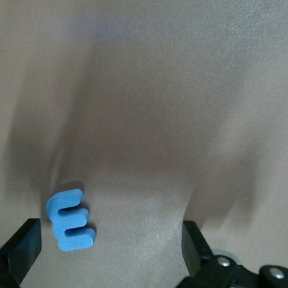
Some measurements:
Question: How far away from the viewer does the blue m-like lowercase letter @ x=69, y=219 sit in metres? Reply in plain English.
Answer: In this image, the depth of the blue m-like lowercase letter @ x=69, y=219 is roughly 0.147 m.

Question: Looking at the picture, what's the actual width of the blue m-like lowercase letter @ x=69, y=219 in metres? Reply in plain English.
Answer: In reality, the blue m-like lowercase letter @ x=69, y=219 is 0.024 m wide.

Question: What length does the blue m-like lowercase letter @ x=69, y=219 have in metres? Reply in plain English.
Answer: Based on the photo, the length of the blue m-like lowercase letter @ x=69, y=219 is estimated at 0.038 m.

